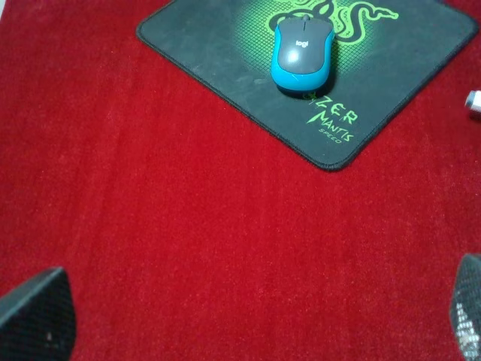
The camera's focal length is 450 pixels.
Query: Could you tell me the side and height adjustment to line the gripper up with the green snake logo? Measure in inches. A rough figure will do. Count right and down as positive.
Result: (4, -2)
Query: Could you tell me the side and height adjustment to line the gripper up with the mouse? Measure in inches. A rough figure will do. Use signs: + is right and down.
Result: (2, -1)
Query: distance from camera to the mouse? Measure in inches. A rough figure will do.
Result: 17
